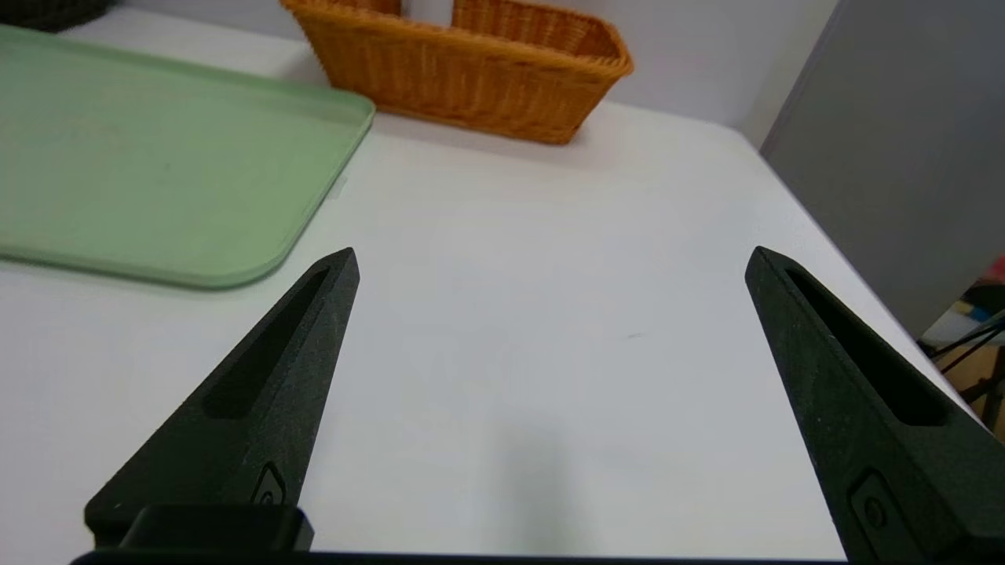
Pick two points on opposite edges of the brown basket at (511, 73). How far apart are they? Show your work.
Real size ≈ 25.2 cm
Edges: (303, 30), (611, 86)
Apparent size = √((611 − 303)² + (86 − 30)²) = 313 px
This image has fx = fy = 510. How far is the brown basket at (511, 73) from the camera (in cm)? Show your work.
Distance = focal length × real size ÷ apparent size = 510 × 25.2 ÷ 313 = 41.1 cm
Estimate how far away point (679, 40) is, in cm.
56.0
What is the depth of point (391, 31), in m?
0.390
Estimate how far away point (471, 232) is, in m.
0.342
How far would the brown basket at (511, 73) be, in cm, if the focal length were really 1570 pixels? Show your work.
Distance = focal length × real size ÷ apparent size = 1570 × 25.2 ÷ 313 = 126.4 cm
